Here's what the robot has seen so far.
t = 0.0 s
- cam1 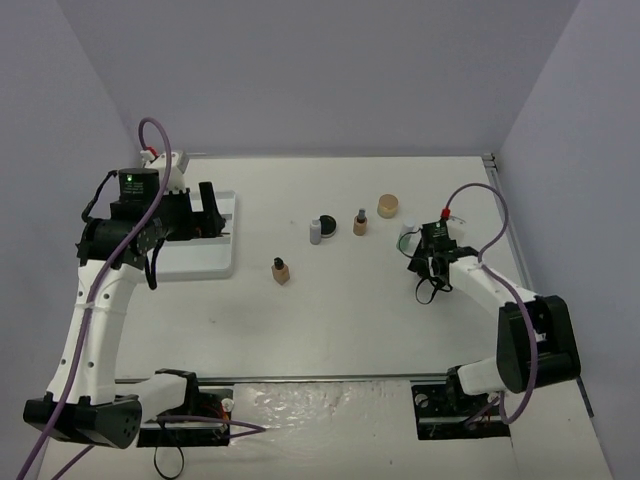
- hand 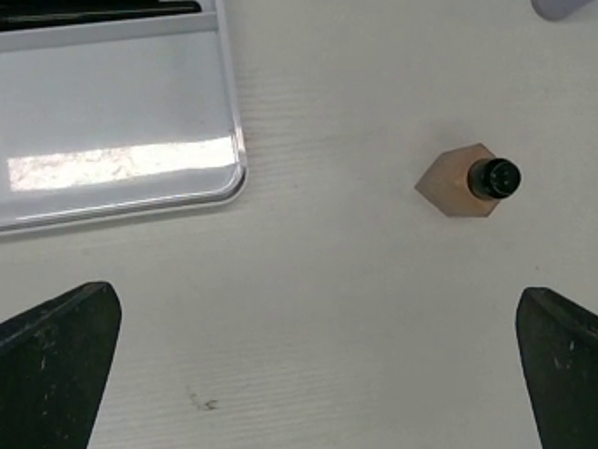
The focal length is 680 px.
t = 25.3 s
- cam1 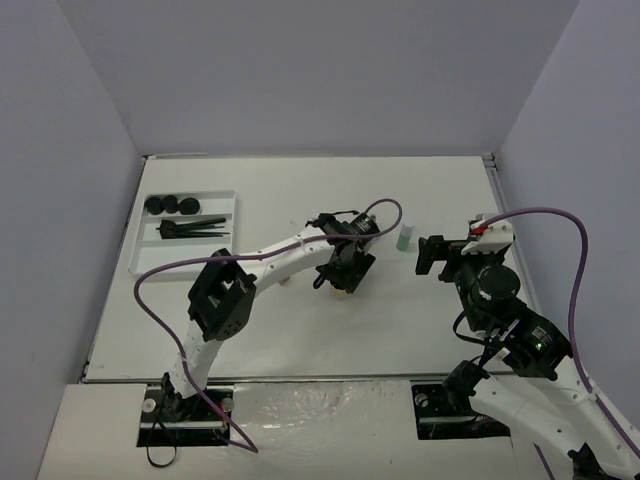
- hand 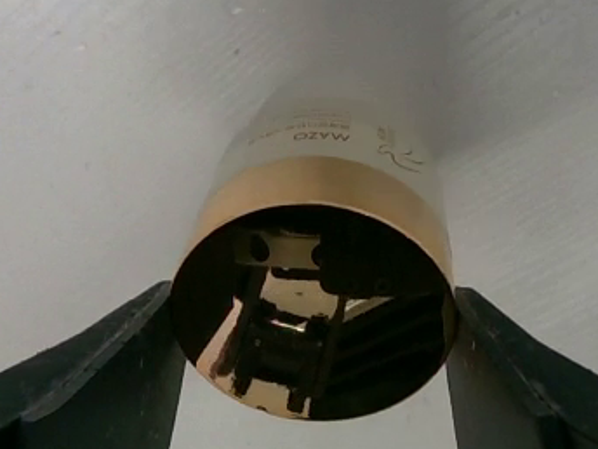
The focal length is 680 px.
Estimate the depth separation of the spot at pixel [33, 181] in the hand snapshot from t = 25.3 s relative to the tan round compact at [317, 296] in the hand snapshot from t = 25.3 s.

5.2 centimetres

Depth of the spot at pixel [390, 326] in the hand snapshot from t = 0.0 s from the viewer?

43.9 centimetres

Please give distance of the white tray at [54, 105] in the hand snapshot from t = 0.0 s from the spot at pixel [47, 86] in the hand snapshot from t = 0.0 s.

1.2 centimetres

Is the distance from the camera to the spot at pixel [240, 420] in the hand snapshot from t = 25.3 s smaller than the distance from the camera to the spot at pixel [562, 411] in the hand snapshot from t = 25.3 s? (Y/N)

N

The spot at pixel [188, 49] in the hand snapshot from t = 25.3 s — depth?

16.5 centimetres

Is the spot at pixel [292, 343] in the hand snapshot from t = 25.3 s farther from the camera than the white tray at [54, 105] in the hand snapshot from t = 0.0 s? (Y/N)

N

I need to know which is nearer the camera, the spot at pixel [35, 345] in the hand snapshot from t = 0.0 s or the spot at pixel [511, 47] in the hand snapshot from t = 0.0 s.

The spot at pixel [35, 345] in the hand snapshot from t = 0.0 s

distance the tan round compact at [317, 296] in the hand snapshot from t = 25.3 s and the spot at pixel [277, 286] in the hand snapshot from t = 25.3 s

0.8 centimetres

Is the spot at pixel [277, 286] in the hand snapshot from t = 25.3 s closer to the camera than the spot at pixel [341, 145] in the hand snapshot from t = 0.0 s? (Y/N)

Y

